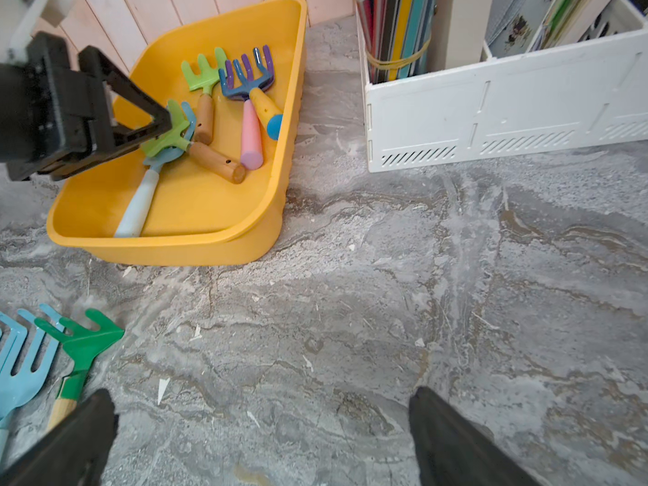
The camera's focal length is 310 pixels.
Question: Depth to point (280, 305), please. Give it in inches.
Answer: 10.6 inches

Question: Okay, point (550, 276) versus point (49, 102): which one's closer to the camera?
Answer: point (49, 102)

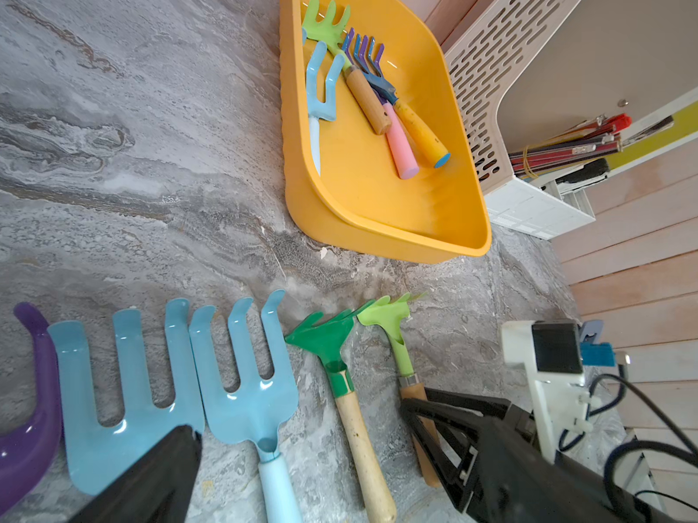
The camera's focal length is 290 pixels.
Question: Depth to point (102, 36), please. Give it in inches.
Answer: 8.9 inches

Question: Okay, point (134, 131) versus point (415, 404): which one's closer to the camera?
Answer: point (134, 131)

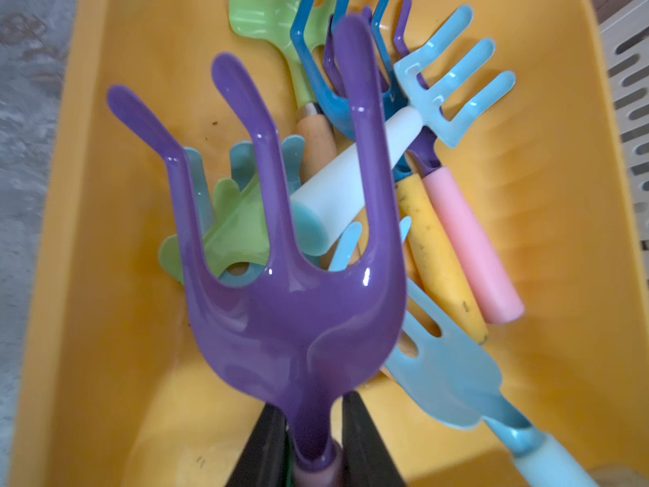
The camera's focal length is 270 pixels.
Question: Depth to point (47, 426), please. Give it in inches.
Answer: 2.5 inches

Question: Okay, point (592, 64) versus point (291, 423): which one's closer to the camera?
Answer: point (291, 423)

